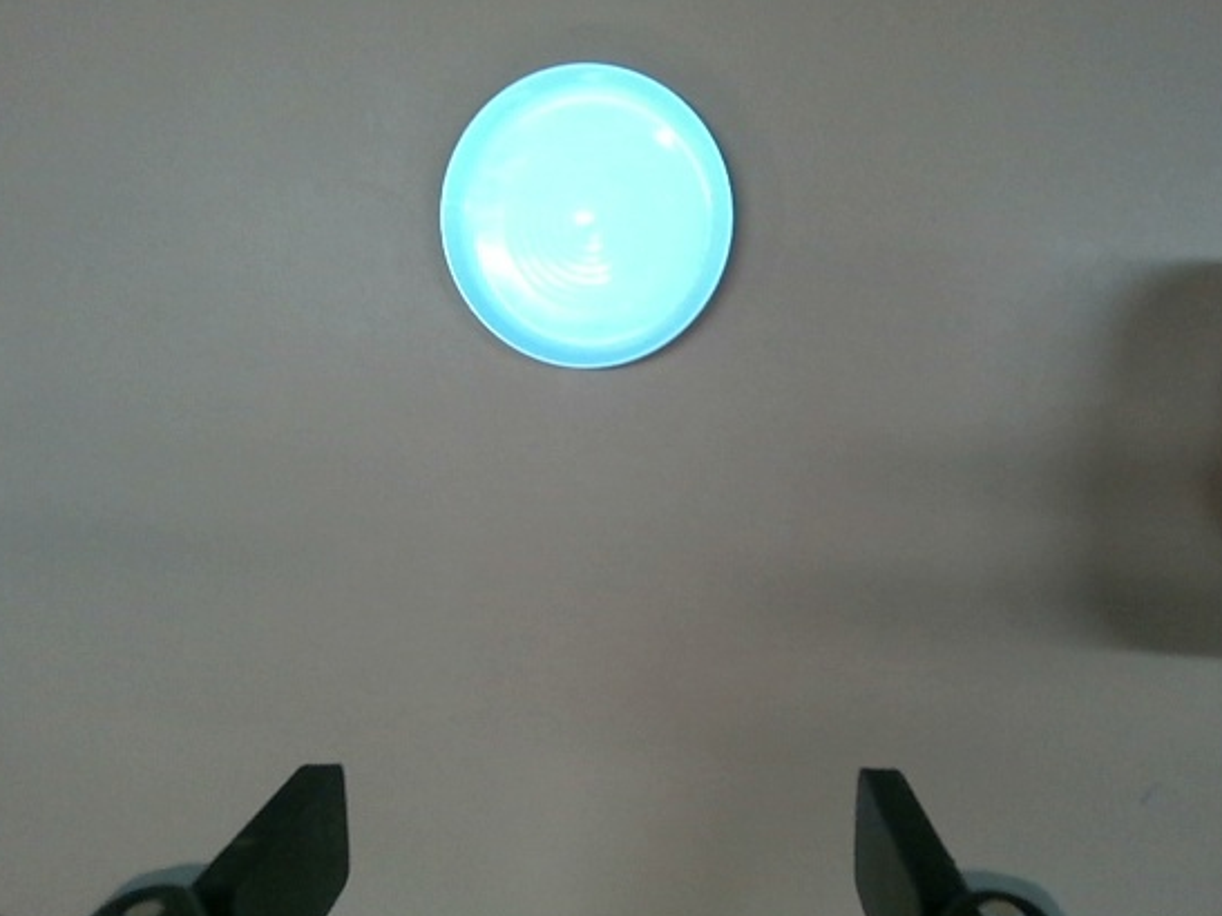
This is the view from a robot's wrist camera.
Verify: width of the light blue plate > 30 cm? True or false? Answer: False.
